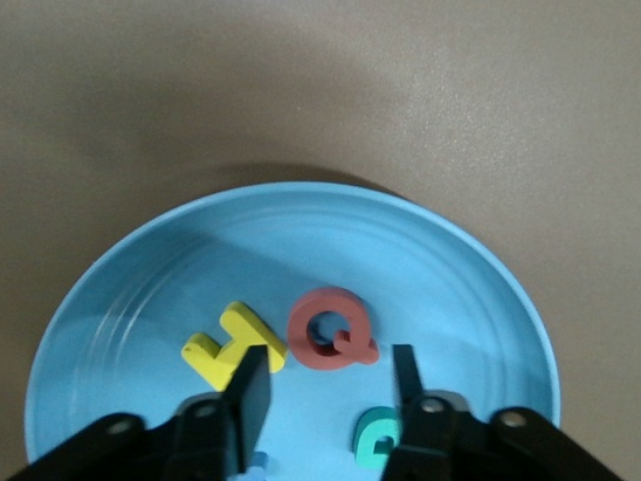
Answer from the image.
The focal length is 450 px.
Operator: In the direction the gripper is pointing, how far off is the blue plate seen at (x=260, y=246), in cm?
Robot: approx. 1.0 cm
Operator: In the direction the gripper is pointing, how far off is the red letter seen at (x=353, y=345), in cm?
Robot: approx. 1.1 cm
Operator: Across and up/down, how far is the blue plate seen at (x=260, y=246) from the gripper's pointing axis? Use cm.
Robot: 2.6 cm to the left, 4.2 cm up
